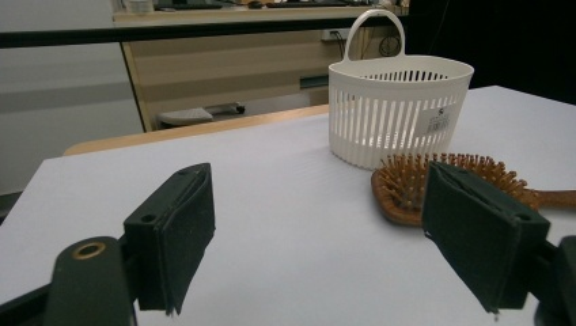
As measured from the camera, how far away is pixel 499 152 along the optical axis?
0.360 meters

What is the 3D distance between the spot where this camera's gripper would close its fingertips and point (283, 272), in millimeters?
117

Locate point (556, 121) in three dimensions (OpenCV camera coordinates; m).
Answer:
(0.412, -0.063, 0.447)

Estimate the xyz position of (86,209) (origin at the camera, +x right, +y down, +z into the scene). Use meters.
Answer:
(-0.185, 0.044, 0.268)

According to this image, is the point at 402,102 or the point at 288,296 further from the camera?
the point at 402,102

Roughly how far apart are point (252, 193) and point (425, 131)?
18.5cm

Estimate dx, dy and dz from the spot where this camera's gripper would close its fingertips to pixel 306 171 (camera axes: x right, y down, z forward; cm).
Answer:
(1.0, 0.4, 21.4)

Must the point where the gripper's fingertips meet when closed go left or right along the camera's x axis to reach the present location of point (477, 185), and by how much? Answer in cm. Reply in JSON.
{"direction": "right", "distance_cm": 4.1}

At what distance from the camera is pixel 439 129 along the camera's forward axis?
0.991ft

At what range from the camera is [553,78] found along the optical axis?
1187mm

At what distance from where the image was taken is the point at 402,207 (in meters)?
0.241

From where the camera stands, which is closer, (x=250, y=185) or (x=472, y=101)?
(x=250, y=185)

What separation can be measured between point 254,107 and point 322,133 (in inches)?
66.19

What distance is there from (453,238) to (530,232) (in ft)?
0.072

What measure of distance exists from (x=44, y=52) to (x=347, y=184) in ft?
4.284

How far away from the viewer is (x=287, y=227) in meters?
0.246

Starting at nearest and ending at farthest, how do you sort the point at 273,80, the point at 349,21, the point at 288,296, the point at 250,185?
1. the point at 288,296
2. the point at 250,185
3. the point at 349,21
4. the point at 273,80

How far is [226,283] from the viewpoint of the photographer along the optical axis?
7.79 inches

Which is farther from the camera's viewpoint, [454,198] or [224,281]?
[224,281]

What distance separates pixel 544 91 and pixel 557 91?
47 mm

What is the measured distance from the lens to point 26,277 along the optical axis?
20.3 centimetres

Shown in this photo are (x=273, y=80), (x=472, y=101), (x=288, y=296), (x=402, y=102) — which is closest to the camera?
(x=288, y=296)

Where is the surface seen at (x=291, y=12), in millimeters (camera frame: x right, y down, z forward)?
(18, -714, 1398)

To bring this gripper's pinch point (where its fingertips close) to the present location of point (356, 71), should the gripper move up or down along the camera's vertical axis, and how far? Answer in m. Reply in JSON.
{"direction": "up", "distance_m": 0.117}

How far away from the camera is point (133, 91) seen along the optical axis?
4.167ft

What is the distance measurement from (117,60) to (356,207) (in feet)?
4.170

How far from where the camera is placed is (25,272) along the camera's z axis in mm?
207
